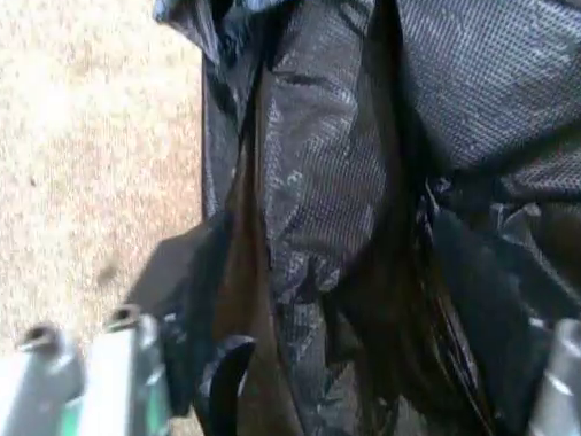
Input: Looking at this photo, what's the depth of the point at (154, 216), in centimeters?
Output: 38.0 cm.
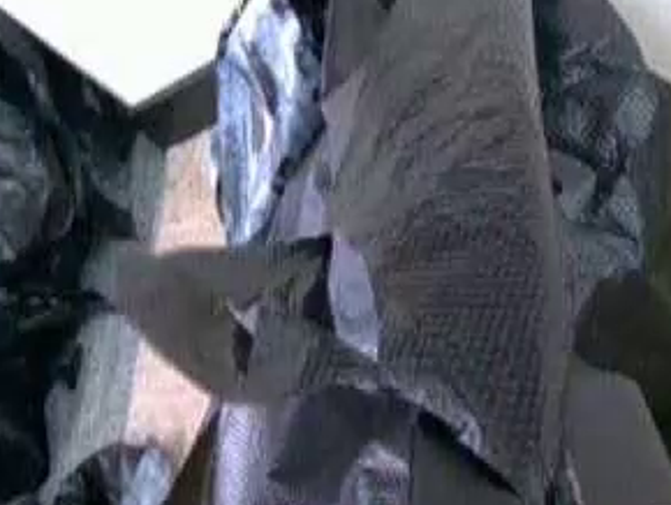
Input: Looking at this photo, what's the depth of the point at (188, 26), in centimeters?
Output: 71.0 cm.
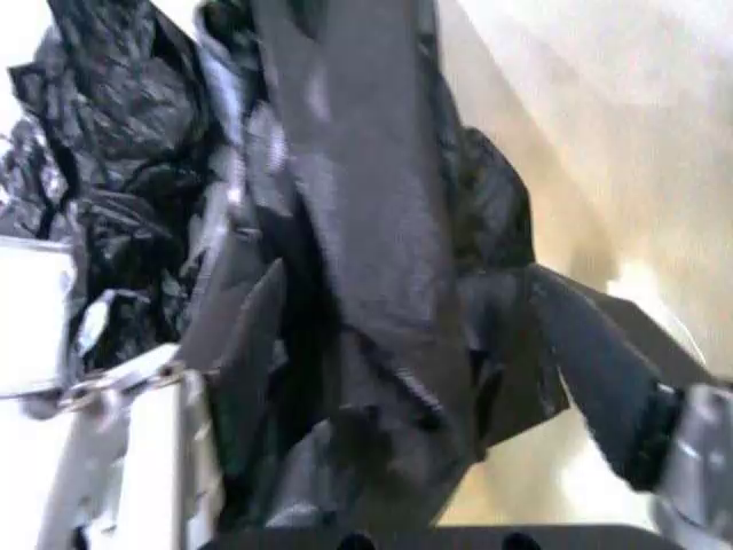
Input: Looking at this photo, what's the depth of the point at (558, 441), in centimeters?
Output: 32.7 cm.
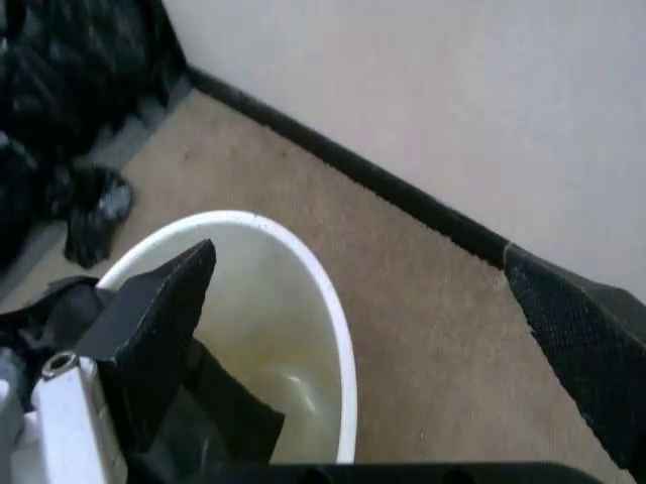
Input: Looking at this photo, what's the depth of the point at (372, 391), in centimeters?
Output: 48.7 cm.
